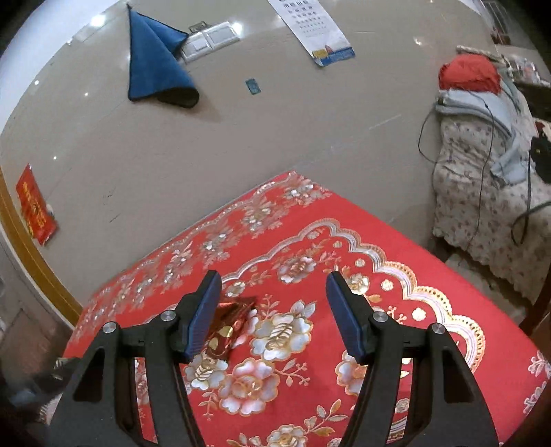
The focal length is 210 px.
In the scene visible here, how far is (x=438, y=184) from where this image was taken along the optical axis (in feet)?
2.497

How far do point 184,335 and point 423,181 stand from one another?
104.0 centimetres

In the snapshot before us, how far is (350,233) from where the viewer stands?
0.254m

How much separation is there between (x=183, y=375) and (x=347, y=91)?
790mm

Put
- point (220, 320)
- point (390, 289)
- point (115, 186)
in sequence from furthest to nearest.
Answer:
1. point (115, 186)
2. point (220, 320)
3. point (390, 289)

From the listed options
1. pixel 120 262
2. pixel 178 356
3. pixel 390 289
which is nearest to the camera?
pixel 178 356

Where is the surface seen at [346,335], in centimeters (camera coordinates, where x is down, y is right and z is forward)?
(4.7, 3.2, 7.8)

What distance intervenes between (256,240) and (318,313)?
18.9 cm

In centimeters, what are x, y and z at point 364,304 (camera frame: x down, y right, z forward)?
(3.5, 4.1, 8.3)

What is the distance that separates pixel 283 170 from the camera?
0.607 meters

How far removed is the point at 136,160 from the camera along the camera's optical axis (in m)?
0.486

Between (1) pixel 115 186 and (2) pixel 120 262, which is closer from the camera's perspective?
(1) pixel 115 186

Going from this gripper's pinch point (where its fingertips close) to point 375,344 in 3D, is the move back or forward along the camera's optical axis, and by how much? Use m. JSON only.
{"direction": "back", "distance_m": 0.067}

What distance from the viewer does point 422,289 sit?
0.146 m

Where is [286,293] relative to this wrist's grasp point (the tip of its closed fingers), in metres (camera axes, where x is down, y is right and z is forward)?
(0.039, 0.014, 0.095)

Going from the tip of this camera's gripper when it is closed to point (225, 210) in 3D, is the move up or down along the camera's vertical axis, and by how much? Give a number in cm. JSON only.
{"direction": "up", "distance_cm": 7.3}

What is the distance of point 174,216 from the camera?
1.880ft

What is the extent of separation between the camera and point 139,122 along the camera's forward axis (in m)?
0.450

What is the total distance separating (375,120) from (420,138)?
283mm

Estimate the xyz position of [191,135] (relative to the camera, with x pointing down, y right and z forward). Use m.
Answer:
(-0.242, -0.218, 0.507)

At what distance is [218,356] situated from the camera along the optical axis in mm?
182

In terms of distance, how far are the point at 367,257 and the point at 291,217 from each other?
17.0cm

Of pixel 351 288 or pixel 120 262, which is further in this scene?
pixel 120 262

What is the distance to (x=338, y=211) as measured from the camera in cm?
30.9

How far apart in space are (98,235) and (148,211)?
8.51 inches

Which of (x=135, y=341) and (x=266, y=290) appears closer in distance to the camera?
(x=135, y=341)

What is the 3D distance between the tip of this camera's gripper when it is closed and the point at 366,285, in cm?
10.5
